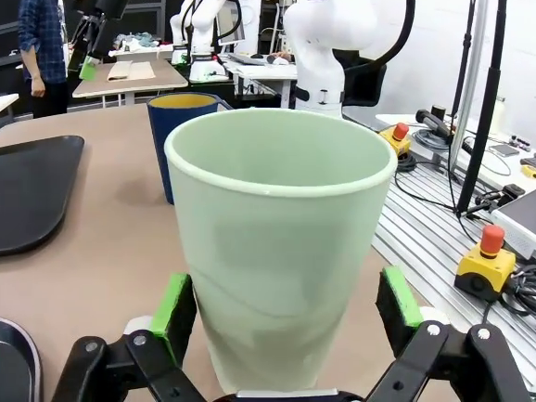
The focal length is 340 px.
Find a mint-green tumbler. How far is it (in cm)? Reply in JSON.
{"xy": [256, 229], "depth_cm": 9.1}
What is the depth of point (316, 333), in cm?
12.3
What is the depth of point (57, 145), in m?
0.49
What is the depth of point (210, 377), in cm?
18.7
